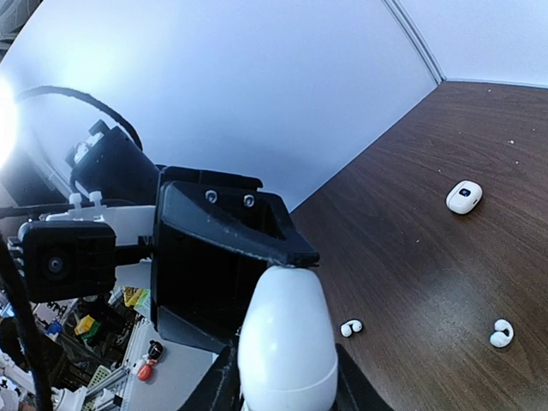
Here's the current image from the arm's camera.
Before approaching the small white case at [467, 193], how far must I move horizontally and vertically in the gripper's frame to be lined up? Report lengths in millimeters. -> Shift 261 millimeters right and 38 millimeters down.
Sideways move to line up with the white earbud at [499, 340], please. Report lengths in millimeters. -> 211 millimeters right or so.
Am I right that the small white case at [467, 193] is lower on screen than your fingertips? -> No.
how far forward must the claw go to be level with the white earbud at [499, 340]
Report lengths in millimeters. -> Still 70 millimeters.
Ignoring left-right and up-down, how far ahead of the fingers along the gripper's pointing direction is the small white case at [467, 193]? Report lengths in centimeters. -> Close to 26.2 centimeters.
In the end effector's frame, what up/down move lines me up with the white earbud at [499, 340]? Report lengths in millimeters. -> It's 114 millimeters down in the gripper's frame.
